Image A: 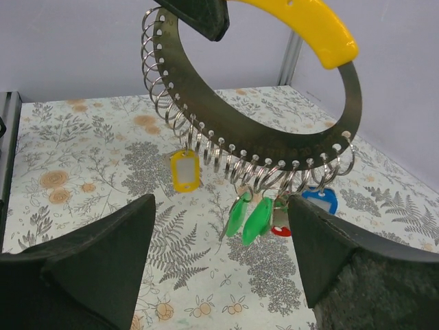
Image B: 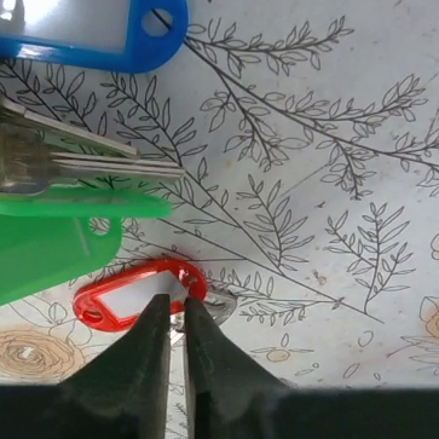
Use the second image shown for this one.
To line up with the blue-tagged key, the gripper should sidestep left.
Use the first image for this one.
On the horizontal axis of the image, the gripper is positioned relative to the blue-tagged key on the left.
